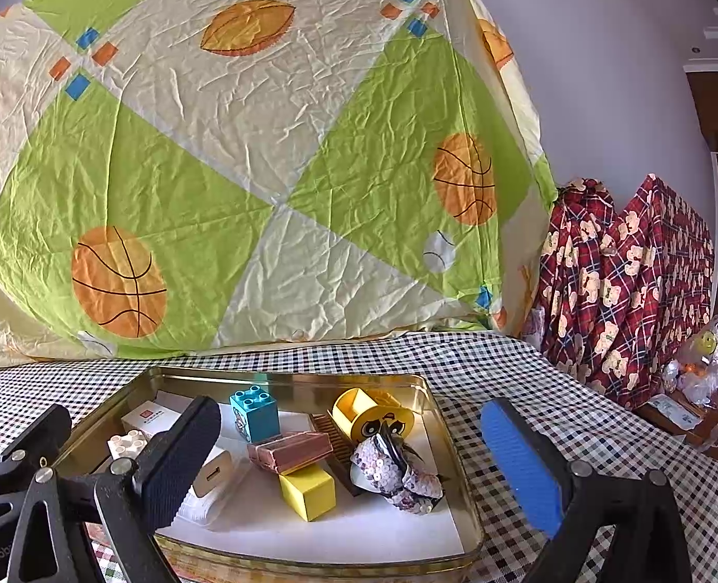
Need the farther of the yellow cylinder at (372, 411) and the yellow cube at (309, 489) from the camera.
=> the yellow cylinder
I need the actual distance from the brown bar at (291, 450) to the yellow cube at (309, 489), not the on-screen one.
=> about 28 millimetres
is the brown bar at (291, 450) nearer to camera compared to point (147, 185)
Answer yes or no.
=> yes
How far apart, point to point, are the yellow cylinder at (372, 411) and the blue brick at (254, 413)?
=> about 99 millimetres
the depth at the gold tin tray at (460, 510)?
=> about 155 millimetres
